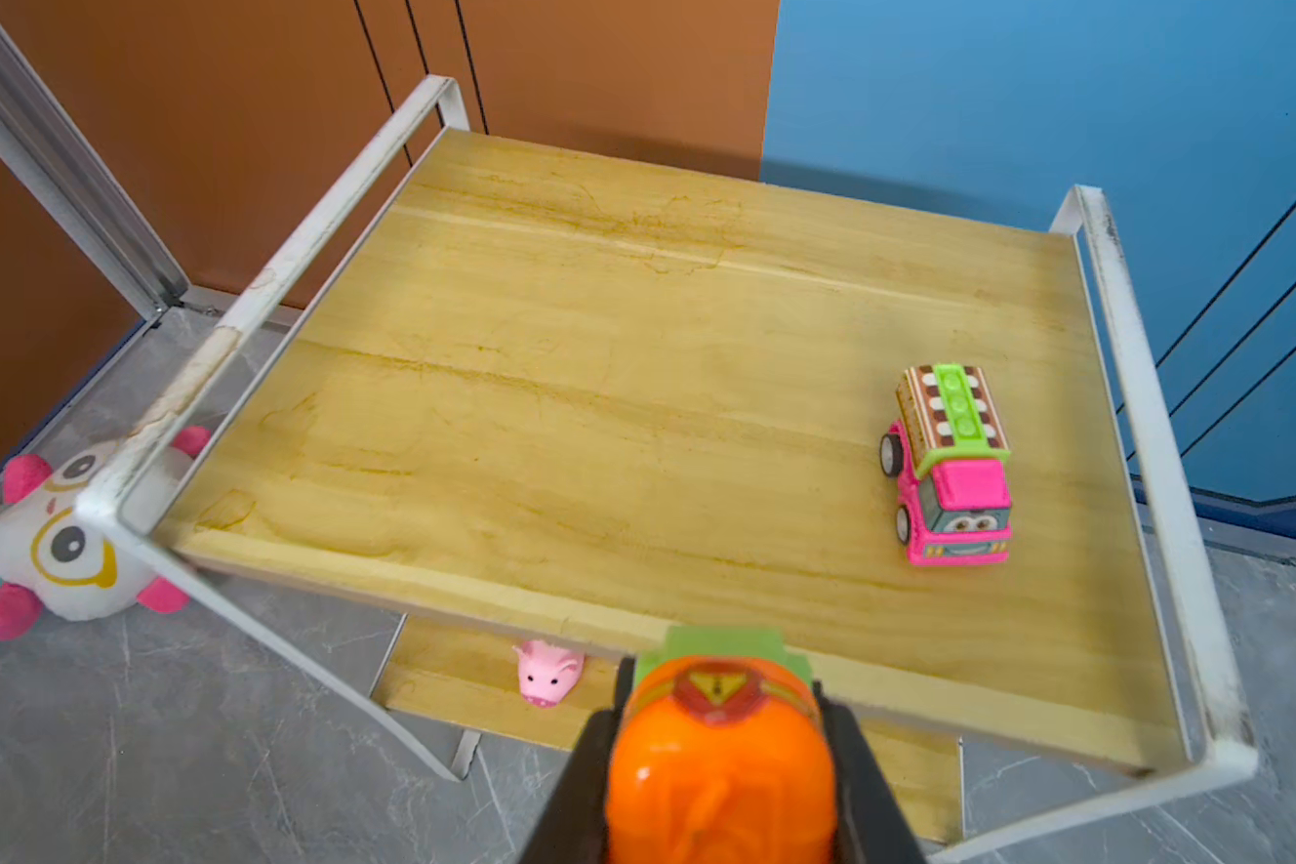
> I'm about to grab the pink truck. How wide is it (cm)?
3.7
